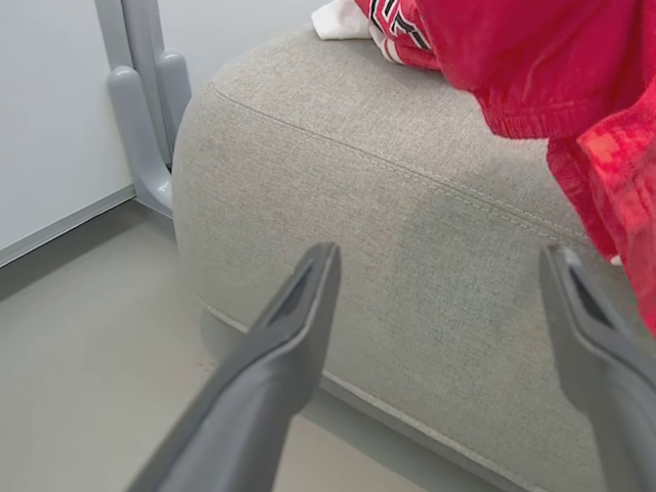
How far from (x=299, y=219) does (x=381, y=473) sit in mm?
303

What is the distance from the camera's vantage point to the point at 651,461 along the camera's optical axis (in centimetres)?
6.6

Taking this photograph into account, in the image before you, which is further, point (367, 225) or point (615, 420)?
point (367, 225)

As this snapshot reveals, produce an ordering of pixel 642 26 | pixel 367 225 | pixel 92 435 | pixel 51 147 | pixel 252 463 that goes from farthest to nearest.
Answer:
1. pixel 51 147
2. pixel 92 435
3. pixel 367 225
4. pixel 642 26
5. pixel 252 463

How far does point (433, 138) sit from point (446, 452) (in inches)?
11.59

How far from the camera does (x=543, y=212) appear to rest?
1.015 ft

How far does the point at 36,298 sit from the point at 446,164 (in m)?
0.592

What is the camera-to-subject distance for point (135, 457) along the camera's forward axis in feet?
1.771

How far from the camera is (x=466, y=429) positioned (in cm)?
39.5

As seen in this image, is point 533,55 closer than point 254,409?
No

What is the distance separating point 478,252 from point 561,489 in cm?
21.4

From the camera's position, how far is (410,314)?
367 millimetres

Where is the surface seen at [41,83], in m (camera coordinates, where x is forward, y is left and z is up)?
(0.625, 0.314, 0.181)

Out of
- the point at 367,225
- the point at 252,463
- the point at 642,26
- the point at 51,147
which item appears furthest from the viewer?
the point at 51,147

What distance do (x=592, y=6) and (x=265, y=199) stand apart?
269 millimetres

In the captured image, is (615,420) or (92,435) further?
(92,435)

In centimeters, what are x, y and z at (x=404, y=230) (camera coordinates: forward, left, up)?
(34.9, -5.4, 1.1)

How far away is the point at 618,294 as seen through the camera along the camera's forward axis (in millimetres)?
275

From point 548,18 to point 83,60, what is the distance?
0.590 m

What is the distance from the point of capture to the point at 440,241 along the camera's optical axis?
335 mm

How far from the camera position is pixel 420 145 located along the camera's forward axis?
35.6 cm

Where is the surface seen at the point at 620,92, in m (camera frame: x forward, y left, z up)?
(0.217, -0.137, 0.074)

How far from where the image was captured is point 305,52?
44.7 centimetres
